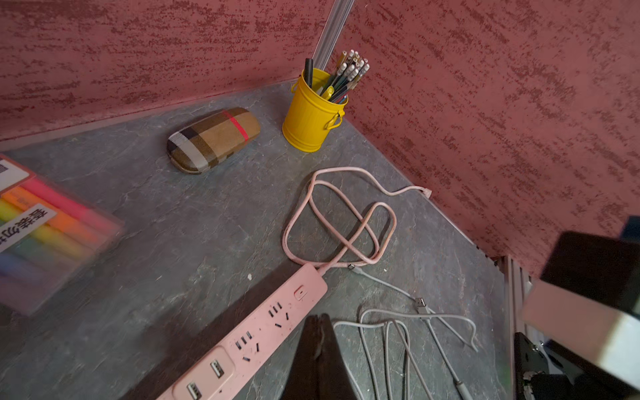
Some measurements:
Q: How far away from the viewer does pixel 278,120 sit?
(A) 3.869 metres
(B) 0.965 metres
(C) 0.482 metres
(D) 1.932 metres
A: (C)
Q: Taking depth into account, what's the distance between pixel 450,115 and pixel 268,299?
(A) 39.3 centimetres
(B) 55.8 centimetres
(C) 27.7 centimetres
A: (B)
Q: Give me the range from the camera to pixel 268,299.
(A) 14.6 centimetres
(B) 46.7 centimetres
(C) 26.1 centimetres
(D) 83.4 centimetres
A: (C)
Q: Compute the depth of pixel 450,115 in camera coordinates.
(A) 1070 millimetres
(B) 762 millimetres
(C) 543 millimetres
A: (C)
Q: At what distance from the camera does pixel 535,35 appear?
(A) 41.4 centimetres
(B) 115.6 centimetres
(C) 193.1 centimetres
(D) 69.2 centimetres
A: (A)
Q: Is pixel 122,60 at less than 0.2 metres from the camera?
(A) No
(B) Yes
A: (A)
